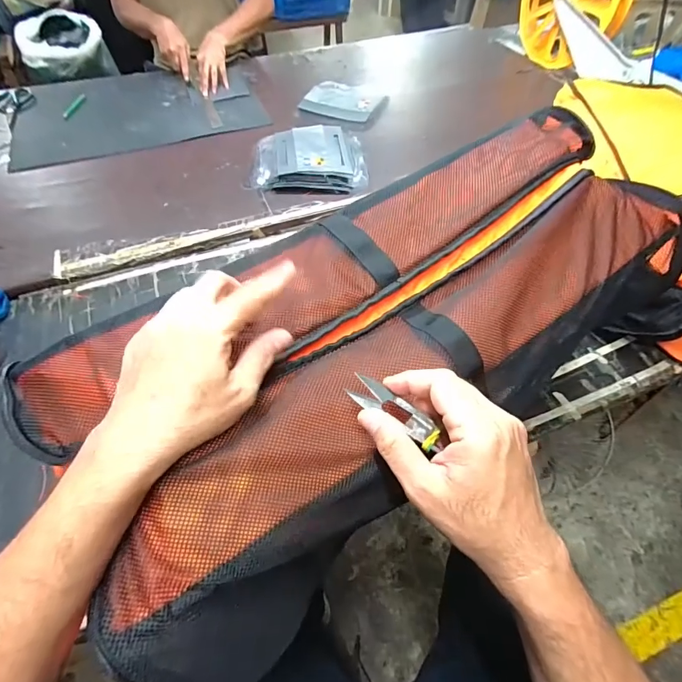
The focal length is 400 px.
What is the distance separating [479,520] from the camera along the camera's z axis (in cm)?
25.0

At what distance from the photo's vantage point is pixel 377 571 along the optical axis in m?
1.140

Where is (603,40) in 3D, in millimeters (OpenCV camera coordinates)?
(806, -921, 1242)

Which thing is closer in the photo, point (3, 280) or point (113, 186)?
point (3, 280)

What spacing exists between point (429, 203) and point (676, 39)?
7.236ft

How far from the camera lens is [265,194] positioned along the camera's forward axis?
0.952 metres

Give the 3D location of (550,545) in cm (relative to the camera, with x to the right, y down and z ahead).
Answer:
(13.4, 13.1, 25.9)

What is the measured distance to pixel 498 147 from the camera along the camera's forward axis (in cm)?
48.7

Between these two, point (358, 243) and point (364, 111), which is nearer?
point (358, 243)

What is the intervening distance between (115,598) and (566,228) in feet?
1.620

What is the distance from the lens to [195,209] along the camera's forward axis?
920 millimetres

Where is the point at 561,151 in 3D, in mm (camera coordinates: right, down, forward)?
(243, -209, 445)

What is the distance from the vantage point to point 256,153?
1.039 meters

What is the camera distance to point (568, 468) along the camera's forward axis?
1.301 meters

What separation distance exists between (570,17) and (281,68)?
95.2 cm

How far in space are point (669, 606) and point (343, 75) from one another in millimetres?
1866

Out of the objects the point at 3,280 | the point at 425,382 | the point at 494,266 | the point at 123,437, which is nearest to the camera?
the point at 123,437

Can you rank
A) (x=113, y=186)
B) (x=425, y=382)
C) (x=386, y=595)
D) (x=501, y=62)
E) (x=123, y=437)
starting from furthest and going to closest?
(x=501, y=62)
(x=386, y=595)
(x=113, y=186)
(x=425, y=382)
(x=123, y=437)

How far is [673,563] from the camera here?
3.779 feet

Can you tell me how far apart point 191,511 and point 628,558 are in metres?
1.377

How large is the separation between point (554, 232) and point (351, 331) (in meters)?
0.235

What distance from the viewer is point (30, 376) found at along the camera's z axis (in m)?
0.330
